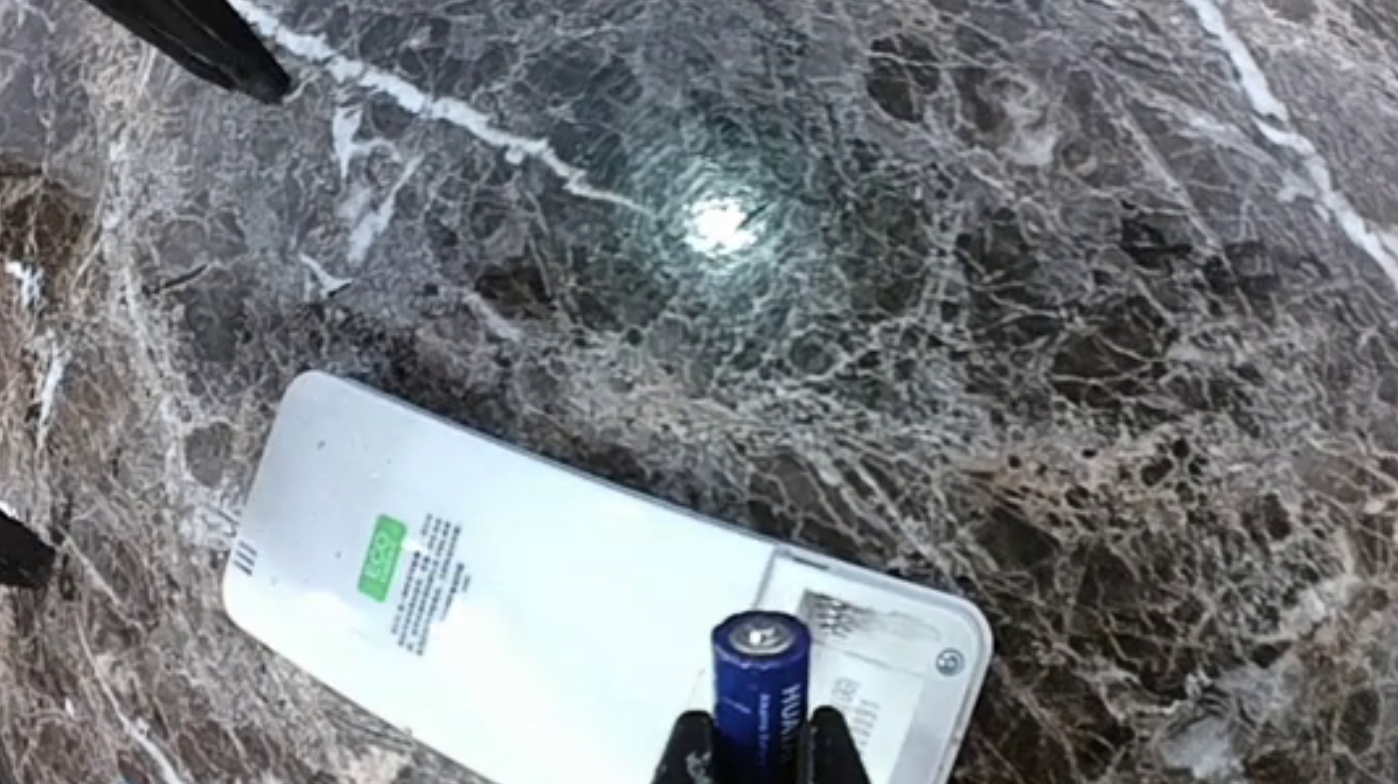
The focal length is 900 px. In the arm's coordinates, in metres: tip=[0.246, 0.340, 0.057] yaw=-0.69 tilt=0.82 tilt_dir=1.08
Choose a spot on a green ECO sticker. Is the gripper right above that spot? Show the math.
Green ECO sticker: pixel (392, 536)
Where the gripper would land: (757, 747)
Offset right in the picture ≈ -0.071 m
Offset up in the picture ≈ 0.025 m
Picture right, in the arm's axes = (cos(yaw), sin(yaw)) = (cos(-0.69), sin(-0.69)) = (0.771, -0.637)
Picture up, in the arm's axes = (-sin(yaw), cos(yaw)) = (0.637, 0.771)
Move = offset right · picture right + offset up · picture up = -0.071 · (0.771, -0.637) + 0.025 · (0.637, 0.771) = (-0.039, 0.065) m
New position = tip + move = (0.246, 0.340) + (-0.039, 0.065) = (0.207, 0.405) m
Distance to move = √((-0.039)² + 0.065²) = 0.076 m
Lined up (within 0.02 m)? 0.076 ≥ 0.02, so no
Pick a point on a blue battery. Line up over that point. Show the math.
Blue battery: pixel (759, 643)
Where the gripper would land: (757, 747)
Offset right in the picture ≈ 0.003 m
Offset up in the picture ≈ 0.012 m
Picture right, in the arm's axes = (cos(yaw), sin(yaw)) = (cos(-0.69), sin(-0.69)) = (0.771, -0.637)
Picture up, in the arm's axes = (-sin(yaw), cos(yaw)) = (0.637, 0.771)
Move = offset right · picture right + offset up · picture up = 0.003 · (0.771, -0.637) + 0.012 · (0.637, 0.771) = (0.010, 0.007) m
New position = tip + move = (0.246, 0.340) + (0.010, 0.007) = (0.256, 0.347) m
Distance to move = √(0.010² + 0.007²) = 0.012 m
Already lined up (within 0.02 m)? 0.012 < 0.02, so yes
